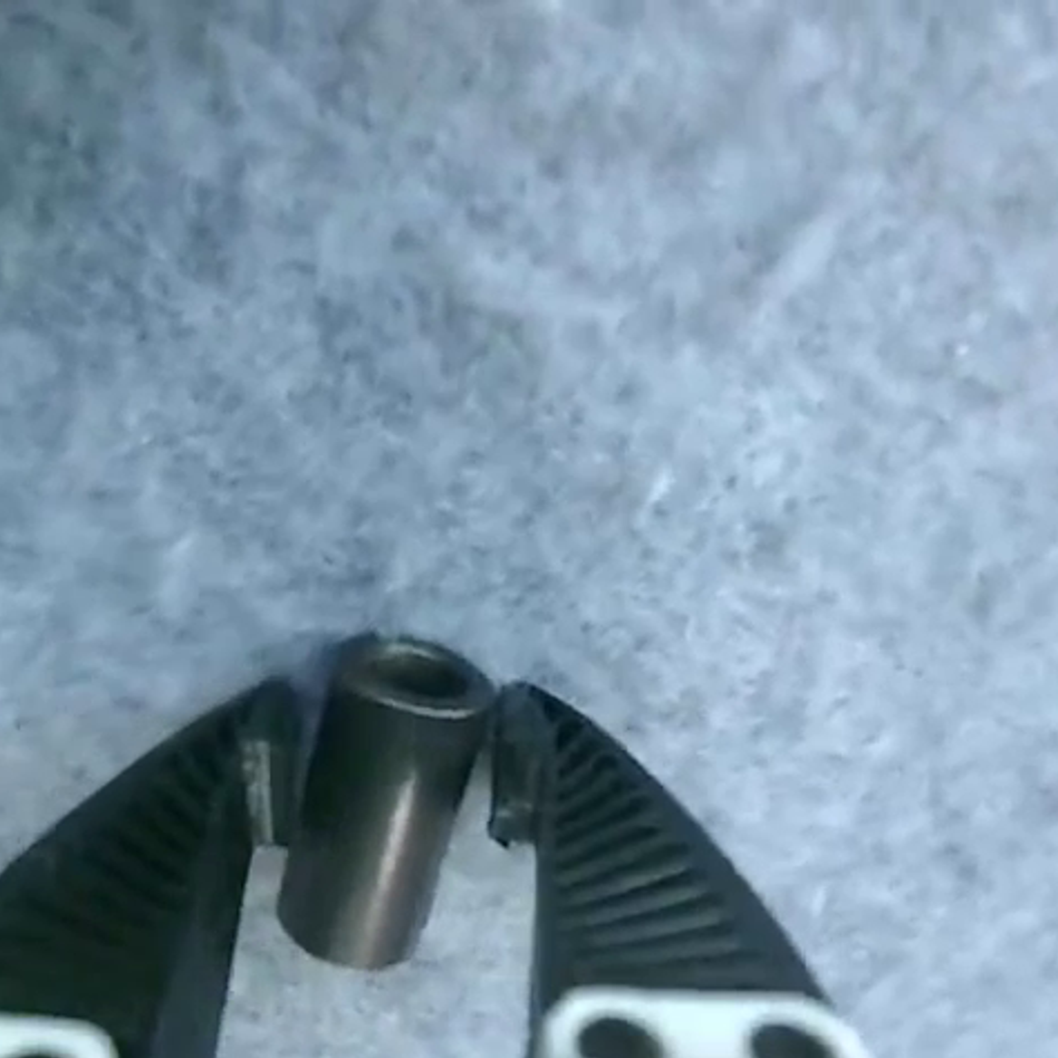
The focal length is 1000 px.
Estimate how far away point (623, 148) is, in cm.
10.3
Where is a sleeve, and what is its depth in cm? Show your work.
Pixel: (373, 833)
Opposite edges: (345, 966), (425, 640)
Span in the image = √((425 - 345)² + (966 - 640)²) = 336 px
Actual span ≈ 3.9 cm
Depth = focal length · actual span / span in the image = 1000 · 3.9 / 336 = 11.6 cm
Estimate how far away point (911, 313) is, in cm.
11.0
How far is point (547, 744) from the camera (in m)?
0.11
